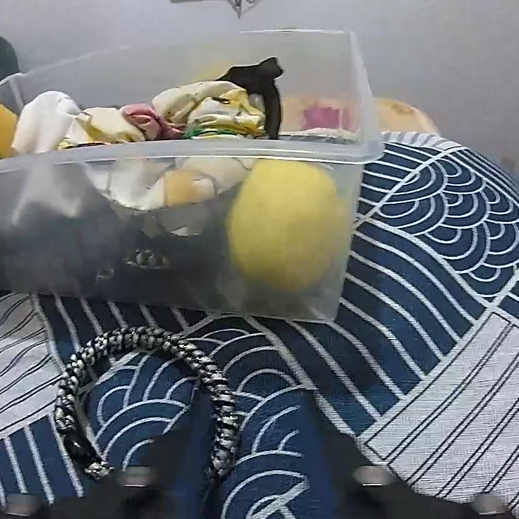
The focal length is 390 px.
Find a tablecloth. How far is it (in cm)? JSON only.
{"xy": [448, 333], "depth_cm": 12.8}
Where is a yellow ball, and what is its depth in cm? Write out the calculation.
Position in the image: (285, 232)
Edge pixels: (225, 222), (348, 231)
Apparent size = √((348 − 225)² + (231 − 222)²) = 123 px
Real size ≈ 3.4 cm
Distance from the camera = focal length × real size / apparent size = 390 × 3.4 / 123 = 10.8 cm
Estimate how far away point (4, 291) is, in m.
0.17
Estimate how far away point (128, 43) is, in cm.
122.1
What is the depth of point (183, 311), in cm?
14.9
